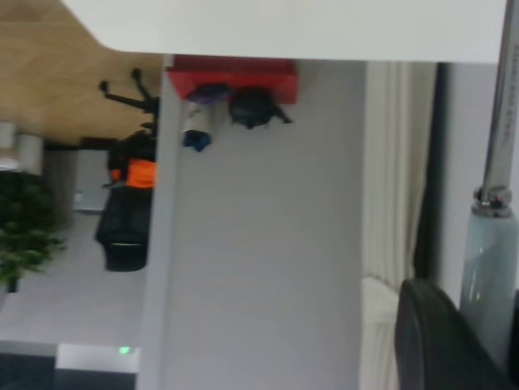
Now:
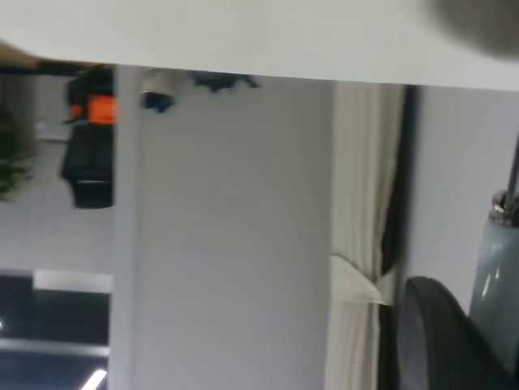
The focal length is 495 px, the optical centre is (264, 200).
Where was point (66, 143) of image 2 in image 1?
[101, 213]
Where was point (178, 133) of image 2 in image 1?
[214, 169]
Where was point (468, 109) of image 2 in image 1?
[491, 113]
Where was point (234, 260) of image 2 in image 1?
[266, 293]
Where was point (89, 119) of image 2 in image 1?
[128, 182]
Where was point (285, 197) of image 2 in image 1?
[316, 229]
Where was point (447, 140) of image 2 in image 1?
[473, 148]
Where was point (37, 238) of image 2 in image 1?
[67, 308]
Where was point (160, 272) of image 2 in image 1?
[193, 304]
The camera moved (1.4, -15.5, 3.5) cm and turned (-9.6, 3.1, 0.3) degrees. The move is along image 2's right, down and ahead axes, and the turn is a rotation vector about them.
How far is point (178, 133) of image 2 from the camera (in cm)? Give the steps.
Same point in image 1: (214, 169)
Lens distortion: small
Corrected for the turn = (214, 169) rotated by (9.6, -3.1, -0.3) degrees = (185, 84)
Shift in y = 84 - 133 = -49 px
Pixels from centre = 84 - 200 = -116 px
Depth = (focal length * move down - pixels from centre * move ahead) / shift = (495 * (-15.5) - (-116) * 3.5) / (-49) = (-7672.5 - (-406)) / (-49) = -7266.5 / (-49) = 148.3 cm
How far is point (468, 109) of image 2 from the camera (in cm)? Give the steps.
Same point in image 1: (491, 113)
Lens distortion: small
Corrected for the turn = (491, 113) rotated by (9.6, -3.1, -0.3) degrees = (468, 26)
Shift in y = 26 - 109 = -83 px
Pixels from centre = 26 - 200 = -174 px
Depth = (focal length * move down - pixels from centre * move ahead) / shift = (495 * (-15.5) - (-174) * 3.5) / (-83) = (-7672.5 - (-609)) / (-83) = -7063.5 / (-83) = 85.1 cm
